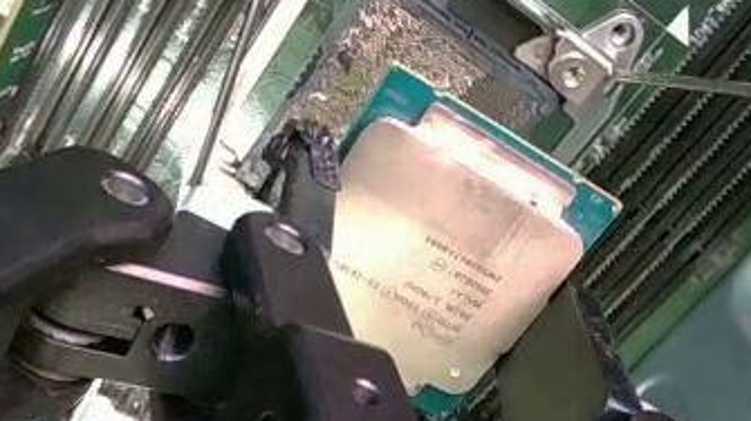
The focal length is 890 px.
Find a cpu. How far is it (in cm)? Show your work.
Location: (449, 267)
Opposite edges: (343, 177), (540, 311)
Size in the image = sqrt((540 - 343)**2 + (311 - 177)**2) = 238 px
Physical size ~ 4.2 cm
Depth = focal length * physical size / size in the image = 890 * 4.2 / 238 = 15.7 cm
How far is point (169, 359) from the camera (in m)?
0.109
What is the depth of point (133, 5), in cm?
19.3
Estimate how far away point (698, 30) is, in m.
0.196
